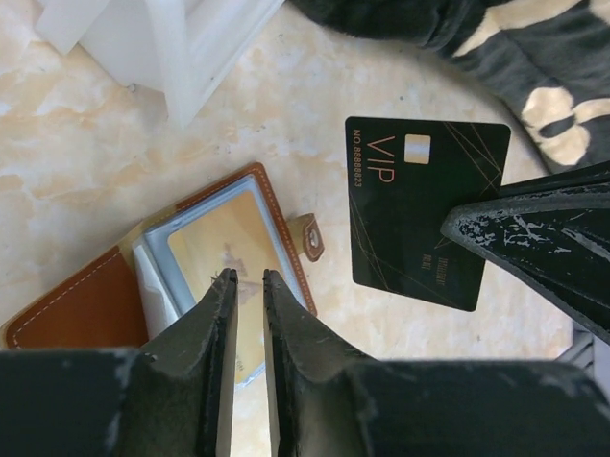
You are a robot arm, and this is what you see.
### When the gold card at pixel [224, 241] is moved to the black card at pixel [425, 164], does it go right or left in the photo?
right

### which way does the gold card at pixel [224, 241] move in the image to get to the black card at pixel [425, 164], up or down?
up

